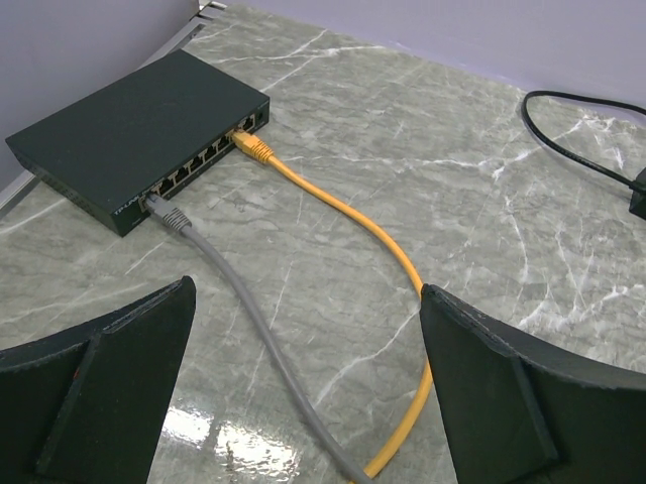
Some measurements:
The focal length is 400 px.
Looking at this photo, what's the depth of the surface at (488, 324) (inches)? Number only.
4.0
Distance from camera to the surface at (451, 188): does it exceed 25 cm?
yep
